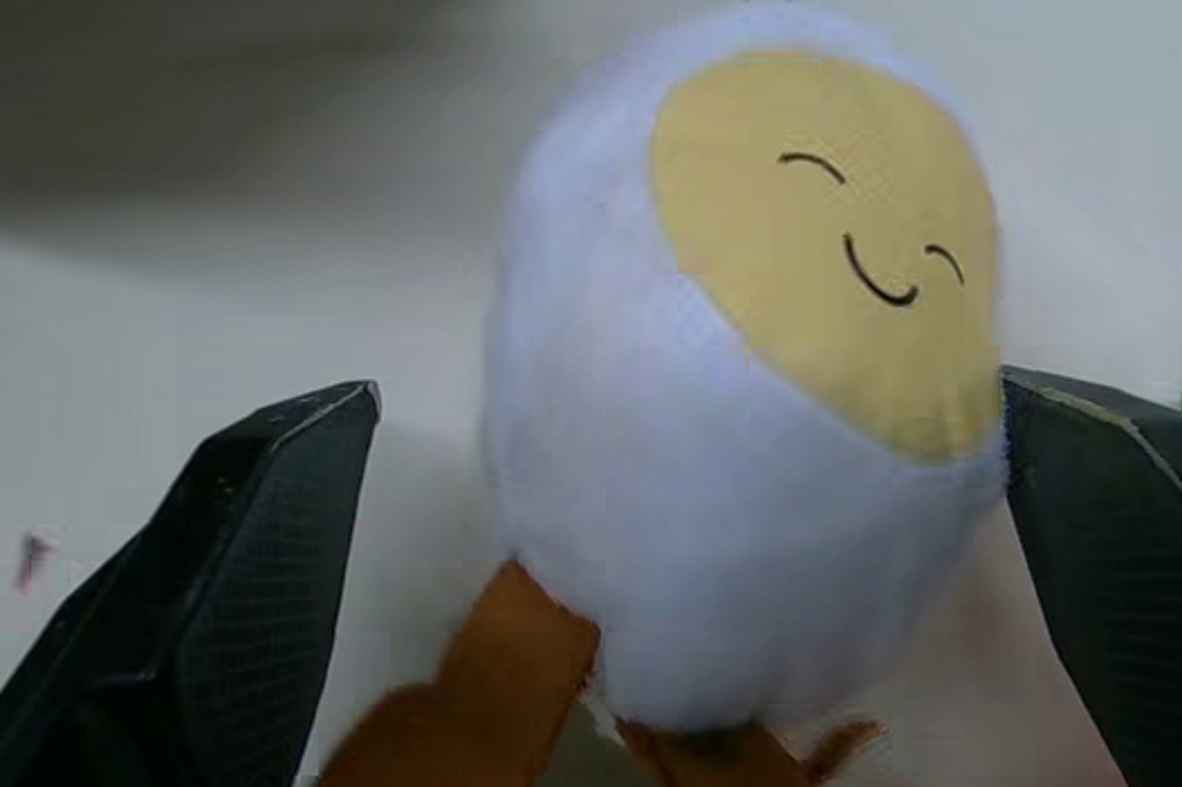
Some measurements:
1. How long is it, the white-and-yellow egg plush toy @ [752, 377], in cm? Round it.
approximately 8 centimetres
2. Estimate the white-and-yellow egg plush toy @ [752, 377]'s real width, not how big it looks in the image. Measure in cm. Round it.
approximately 6 centimetres
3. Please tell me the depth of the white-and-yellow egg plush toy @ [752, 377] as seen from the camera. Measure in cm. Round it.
approximately 8 centimetres
